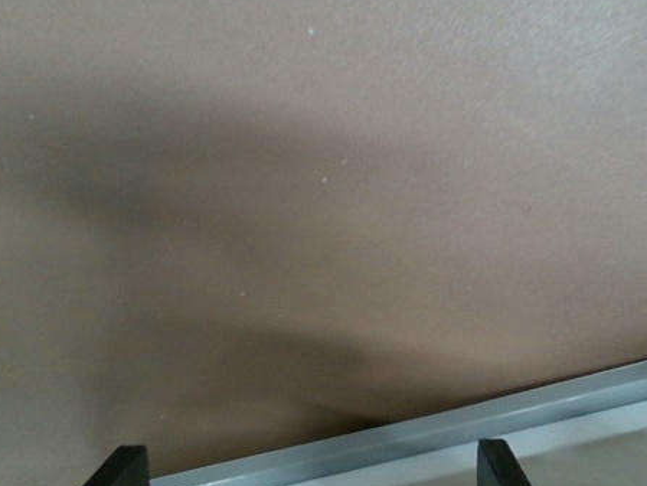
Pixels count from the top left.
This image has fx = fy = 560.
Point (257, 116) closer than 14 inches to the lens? Yes
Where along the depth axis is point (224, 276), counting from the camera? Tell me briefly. The camera is separated from point (224, 276) by 194 millimetres.
